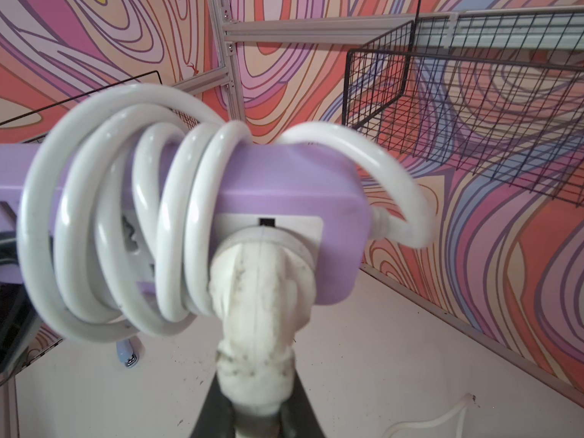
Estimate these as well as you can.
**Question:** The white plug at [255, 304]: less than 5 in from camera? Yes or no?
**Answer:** Yes

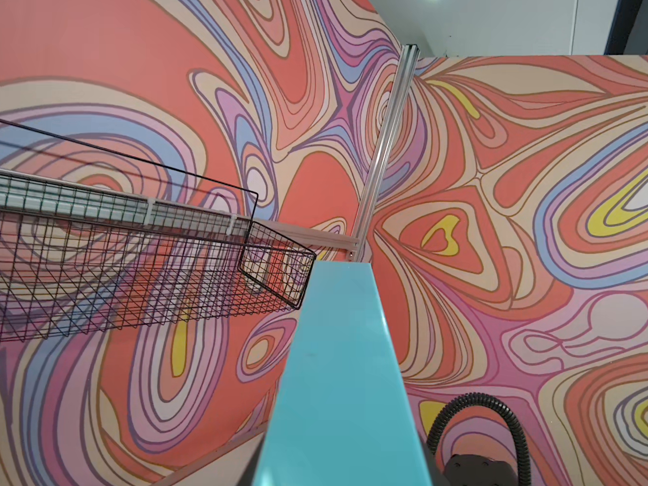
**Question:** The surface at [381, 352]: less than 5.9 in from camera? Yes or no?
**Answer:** Yes

